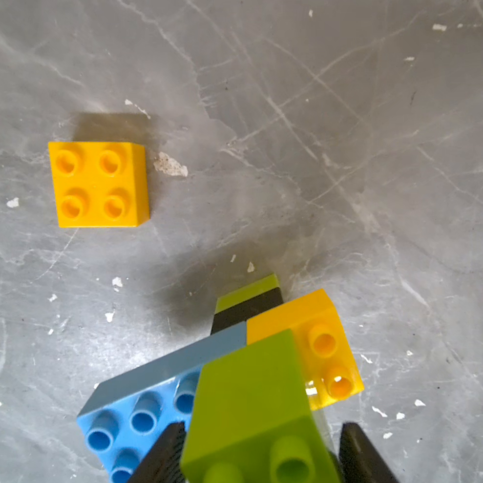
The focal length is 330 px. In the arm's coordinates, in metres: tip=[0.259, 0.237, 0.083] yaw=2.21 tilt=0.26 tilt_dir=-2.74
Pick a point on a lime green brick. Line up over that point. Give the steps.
Lime green brick: pixel (258, 464)
Where the gripper would land: (261, 438)
Error right in the picture ≈ -0.002 m
Error up in the picture ≈ 0.014 m, ignoring height (the point only appears below the landing spot because of the viewpoint)
Picture right, in the arm's axes = (cos(yaw), sin(yaw)) = (cos(2.21), sin(2.21)) = (-0.597, 0.803)
Picture up, in the arm's axes = (-sin(yaw), cos(yaw)) = (-0.803, -0.597)
Move = error right × picture right + error up × picture up = -0.002 × (-0.597, 0.803) + 0.014 × (-0.803, -0.597) = (-0.010, -0.010) m
Goal = tip + move = (0.259, 0.237) + (-0.010, -0.010) = (0.249, 0.227) m
Length of the move = √((-0.010)² + (-0.010)²) = 0.014 m
Lined up before the move (within 0.02 m)? 0.014 < 0.02, so yes
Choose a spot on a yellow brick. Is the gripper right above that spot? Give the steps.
Yellow brick: pixel (98, 171)
Where the gripper would land: (261, 438)
Error right in the picture ≈ -0.063 m
Error up in the picture ≈ 0.072 m
Picture right, in the arm's axes = (cos(yaw), sin(yaw)) = (cos(2.21), sin(2.21)) = (-0.597, 0.803)
Picture up, in the arm's axes = (-sin(yaw), cos(yaw)) = (-0.803, -0.597)
Move = error right × picture right + error up × picture up = -0.063 × (-0.597, 0.803) + 0.072 × (-0.803, -0.597) = (-0.020, -0.094) m
Goal = tip + move = (0.259, 0.237) + (-0.020, -0.094) = (0.239, 0.143) m
Length of the move = √((-0.020)² + (-0.094)²) = 0.096 m
Lined up (within 0.02 m)? 0.096 ≥ 0.02, so no
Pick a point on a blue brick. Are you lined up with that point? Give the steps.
Blue brick: pixel (140, 401)
Where the gripper would land: (261, 438)
Error right in the picture ≈ -0.041 m
Error up in the picture ≈ -0.002 m
Picture right, in the arm's axes = (cos(yaw), sin(yaw)) = (cos(2.21), sin(2.21)) = (-0.597, 0.803)
Picture up, in the arm's axes = (-sin(yaw), cos(yaw)) = (-0.803, -0.597)
Move = error right × picture right + error up × picture up = -0.041 × (-0.597, 0.803) + (-0.002) × (-0.803, -0.597) = (0.026, -0.032) m
Goal = tip + move = (0.259, 0.237) + (0.026, -0.032) = (0.285, 0.205) m
Length of the move = √(0.026² + (-0.032)²) = 0.041 m
Lined up (within 0.02 m)? 0.041 ≥ 0.02, so no
